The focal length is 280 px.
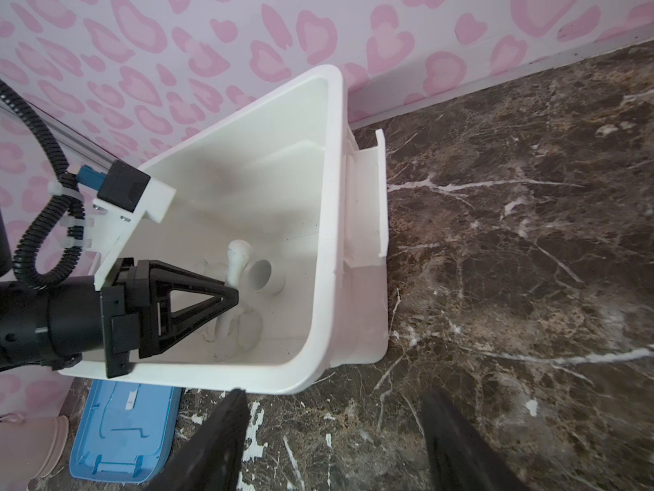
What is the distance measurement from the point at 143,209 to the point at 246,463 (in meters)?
0.29

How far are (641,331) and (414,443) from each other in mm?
195

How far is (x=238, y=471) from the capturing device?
0.09 metres

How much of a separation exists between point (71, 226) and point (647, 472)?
1.407ft

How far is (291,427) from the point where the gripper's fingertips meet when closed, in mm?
261

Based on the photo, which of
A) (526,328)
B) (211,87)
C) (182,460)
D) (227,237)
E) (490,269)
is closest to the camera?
(182,460)

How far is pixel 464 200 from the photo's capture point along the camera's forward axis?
0.31 m

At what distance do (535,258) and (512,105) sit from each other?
0.599ft

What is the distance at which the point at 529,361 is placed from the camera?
227 millimetres

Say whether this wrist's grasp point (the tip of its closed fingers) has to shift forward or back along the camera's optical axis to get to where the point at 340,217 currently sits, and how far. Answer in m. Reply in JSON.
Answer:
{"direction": "forward", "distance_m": 0.070}

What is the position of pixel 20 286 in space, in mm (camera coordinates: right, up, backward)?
(-223, -28, -204)

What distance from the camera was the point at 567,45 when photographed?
327 mm

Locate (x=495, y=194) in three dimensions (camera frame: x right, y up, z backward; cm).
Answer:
(18.2, 5.1, -29.3)

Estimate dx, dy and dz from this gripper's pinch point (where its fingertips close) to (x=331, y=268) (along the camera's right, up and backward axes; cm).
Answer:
(0.2, 3.9, -5.6)

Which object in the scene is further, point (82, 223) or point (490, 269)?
point (490, 269)

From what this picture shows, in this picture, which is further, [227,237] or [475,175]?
[227,237]

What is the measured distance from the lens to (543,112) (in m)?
0.30

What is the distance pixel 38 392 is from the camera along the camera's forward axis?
60.1 centimetres

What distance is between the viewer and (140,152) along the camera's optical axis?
68.2 centimetres

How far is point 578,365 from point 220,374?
0.867 feet

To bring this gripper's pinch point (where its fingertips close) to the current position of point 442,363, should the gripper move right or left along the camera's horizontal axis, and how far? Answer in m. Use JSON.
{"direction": "right", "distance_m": 0.109}

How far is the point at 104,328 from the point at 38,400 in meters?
0.67

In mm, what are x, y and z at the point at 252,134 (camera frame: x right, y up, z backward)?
(-78, 109, -292)

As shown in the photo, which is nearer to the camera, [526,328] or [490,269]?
[526,328]

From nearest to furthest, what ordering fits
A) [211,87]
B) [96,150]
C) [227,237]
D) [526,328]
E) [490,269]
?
[526,328] < [490,269] < [227,237] < [211,87] < [96,150]

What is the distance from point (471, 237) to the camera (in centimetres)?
28.9

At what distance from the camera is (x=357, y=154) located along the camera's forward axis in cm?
20.7
